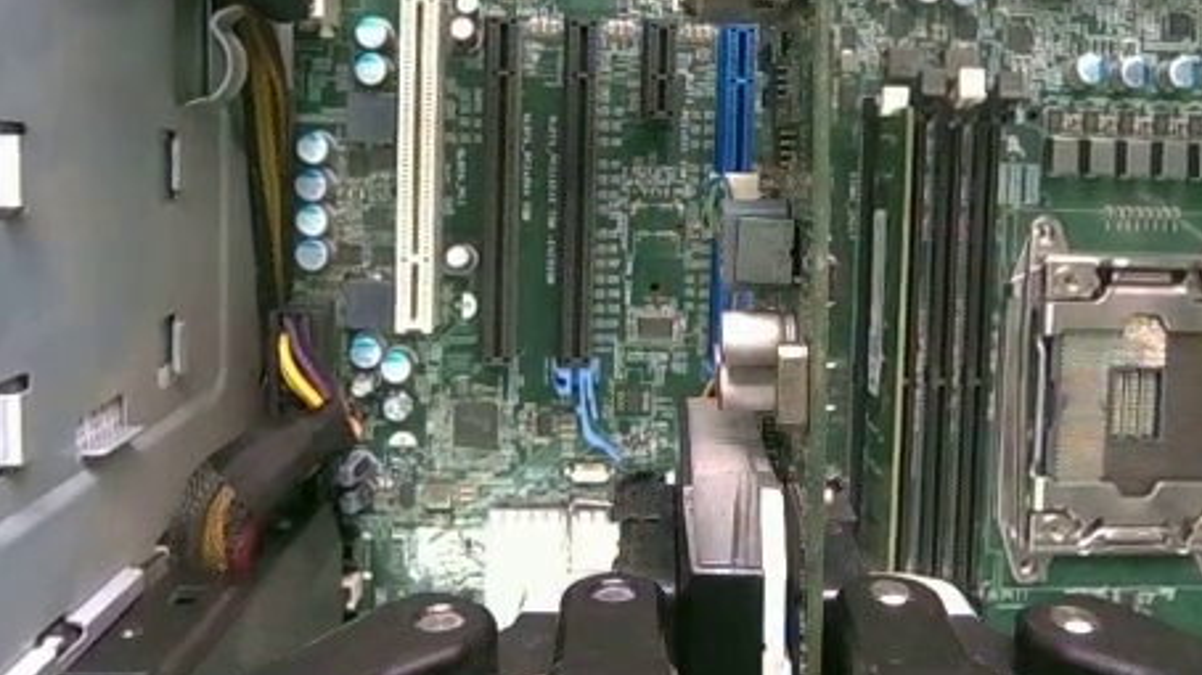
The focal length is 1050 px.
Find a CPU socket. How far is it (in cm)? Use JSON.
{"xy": [1129, 408], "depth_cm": 28.9}
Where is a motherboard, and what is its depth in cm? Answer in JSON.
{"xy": [1115, 93], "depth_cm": 28.7}
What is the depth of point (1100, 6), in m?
0.286
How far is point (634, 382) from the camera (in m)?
0.280
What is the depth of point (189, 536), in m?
0.206
